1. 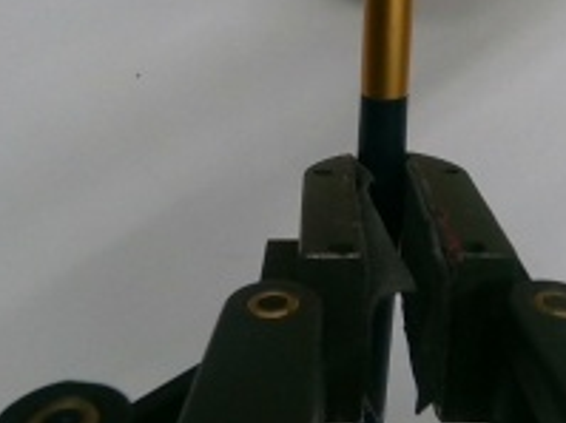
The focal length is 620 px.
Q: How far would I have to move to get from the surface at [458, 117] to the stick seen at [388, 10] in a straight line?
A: 10.5 cm.
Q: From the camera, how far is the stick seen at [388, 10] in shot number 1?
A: 9.2 cm.
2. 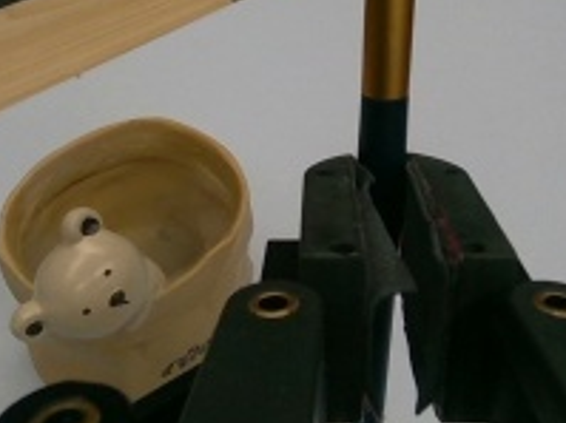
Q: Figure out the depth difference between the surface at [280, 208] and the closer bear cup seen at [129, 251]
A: 12.9 cm.
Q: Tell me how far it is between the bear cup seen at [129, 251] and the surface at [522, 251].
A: 19.6 cm.
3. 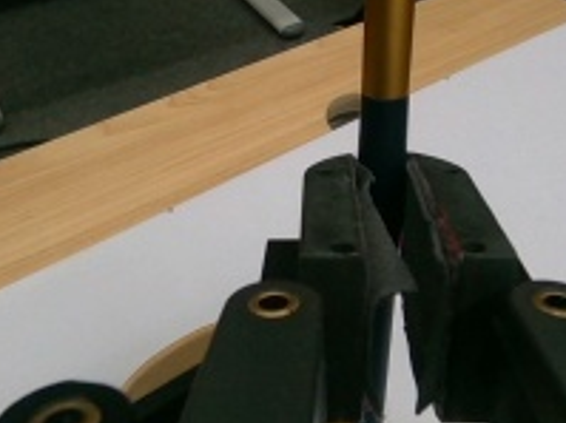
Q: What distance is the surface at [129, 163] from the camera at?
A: 36.8 cm.
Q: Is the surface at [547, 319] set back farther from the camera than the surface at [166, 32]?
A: No.
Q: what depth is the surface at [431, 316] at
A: 8.4 cm.
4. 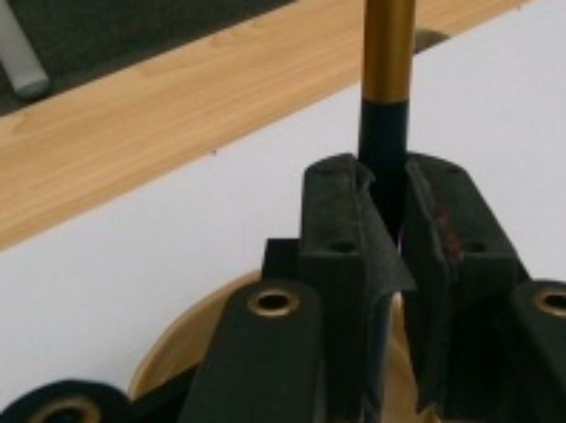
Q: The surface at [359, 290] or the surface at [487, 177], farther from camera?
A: The surface at [487, 177].
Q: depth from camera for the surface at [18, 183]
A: 30.8 cm.
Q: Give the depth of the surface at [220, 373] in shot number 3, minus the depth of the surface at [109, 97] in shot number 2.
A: -25.8 cm.
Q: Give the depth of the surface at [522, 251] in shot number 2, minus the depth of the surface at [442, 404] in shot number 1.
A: 20.4 cm.
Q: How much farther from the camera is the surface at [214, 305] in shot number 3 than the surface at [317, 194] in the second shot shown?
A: 19.3 cm.
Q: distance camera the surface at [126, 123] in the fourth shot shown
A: 33.0 cm.
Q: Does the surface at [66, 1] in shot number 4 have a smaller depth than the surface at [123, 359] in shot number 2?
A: No.
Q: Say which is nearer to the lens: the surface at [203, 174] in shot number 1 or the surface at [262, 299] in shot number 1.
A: The surface at [262, 299] in shot number 1.
